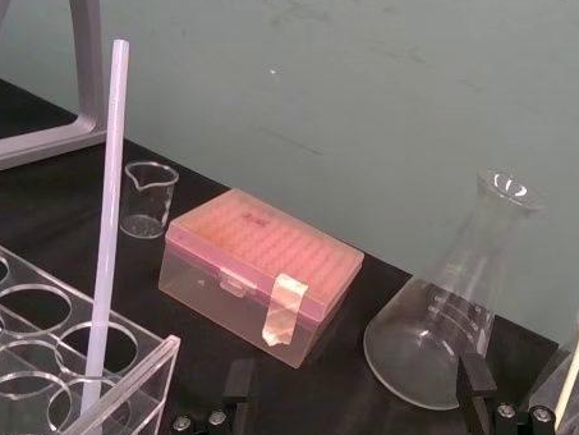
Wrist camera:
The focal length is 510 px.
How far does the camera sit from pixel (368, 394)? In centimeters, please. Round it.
33 cm or so.
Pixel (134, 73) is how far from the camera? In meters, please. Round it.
Around 0.83 m.
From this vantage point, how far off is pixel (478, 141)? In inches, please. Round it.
I'd say 26 in.
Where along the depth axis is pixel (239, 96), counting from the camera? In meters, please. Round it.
0.77 m, roughly.
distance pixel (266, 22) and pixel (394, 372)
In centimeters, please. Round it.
~55 cm
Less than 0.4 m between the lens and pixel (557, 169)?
no
